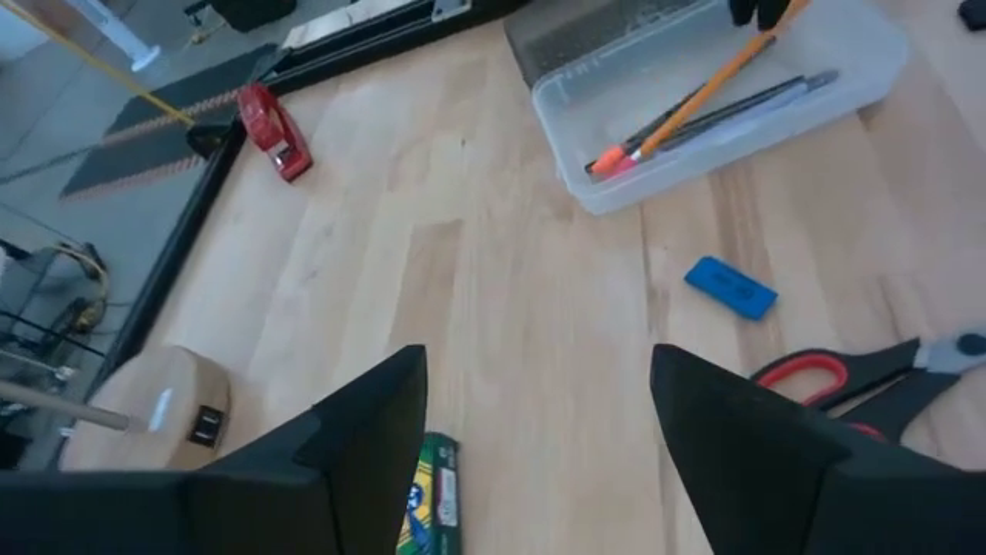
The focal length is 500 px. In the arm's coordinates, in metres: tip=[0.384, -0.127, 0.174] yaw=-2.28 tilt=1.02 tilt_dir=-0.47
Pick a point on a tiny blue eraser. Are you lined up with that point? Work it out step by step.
Tiny blue eraser: at (714, 276)
Where the gripper would land if lowered straight down: (646, 519)
Error right in the picture ~ 0.061 m
Error up in the picture ~ 0.125 m
Picture right, in the arm's axes = (cos(yaw), sin(yaw)) = (cos(-2.28), sin(-2.28)) = (-0.651, -0.759)
Picture up, in the arm's axes = (-sin(yaw), cos(yaw)) = (0.759, -0.651)
Move = error right * picture right + error up * picture up = 0.061 * (-0.651, -0.759) + 0.125 * (0.759, -0.651) = (0.055, -0.128) m
Goal = tip + move = (0.384, -0.127) + (0.055, -0.128) = (0.439, -0.255) m
Distance to move = sqrt(0.055**2 + (-0.128)**2) = 0.139 m
Lined up (within 0.02 m)? 0.139 >= 0.02, so no
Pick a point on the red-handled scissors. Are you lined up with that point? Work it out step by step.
Red-handled scissors: at (929, 364)
Where the gripper would land if lowered straight down: (646, 519)
Error right in the picture ~ 0.138 m
Error up in the picture ~ 0.054 m
Picture right, in the arm's axes = (cos(yaw), sin(yaw)) = (cos(-2.28), sin(-2.28)) = (-0.651, -0.759)
Picture up, in the arm's axes = (-sin(yaw), cos(yaw)) = (0.759, -0.651)
Move = error right * picture right + error up * picture up = 0.138 * (-0.651, -0.759) + 0.054 * (0.759, -0.651) = (-0.049, -0.140) m
Goal = tip + move = (0.384, -0.127) + (-0.049, -0.140) = (0.335, -0.267) m
Distance to move = sqrt((-0.049)**2 + (-0.140)**2) = 0.148 m
Lined up (within 0.02 m)? 0.148 >= 0.02, so no
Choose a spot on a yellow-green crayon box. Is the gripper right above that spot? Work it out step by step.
Yellow-green crayon box: at (429, 531)
Where the gripper would land if lowered straight down: (646, 519)
Error right in the picture ~ -0.110 m
Error up in the picture ~ -0.002 m
Picture right, in the arm's axes = (cos(yaw), sin(yaw)) = (cos(-2.28), sin(-2.28)) = (-0.651, -0.759)
Picture up, in the arm's axes = (-sin(yaw), cos(yaw)) = (0.759, -0.651)
Move = error right * picture right + error up * picture up = -0.110 * (-0.651, -0.759) + (-0.002) * (0.759, -0.651) = (0.070, 0.085) m
Goal = tip + move = (0.384, -0.127) + (0.070, 0.085) = (0.454, -0.042) m
Distance to move = sqrt(0.070**2 + 0.085**2) = 0.110 m
Lined up (within 0.02 m)? 0.110 >= 0.02, so no
